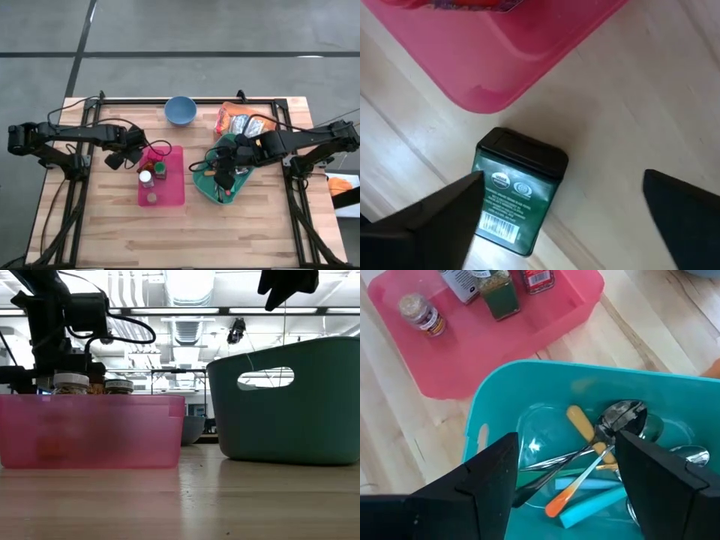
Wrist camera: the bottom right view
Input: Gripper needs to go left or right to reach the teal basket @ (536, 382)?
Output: Left
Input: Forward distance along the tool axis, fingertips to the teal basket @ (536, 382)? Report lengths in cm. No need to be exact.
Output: 16 cm
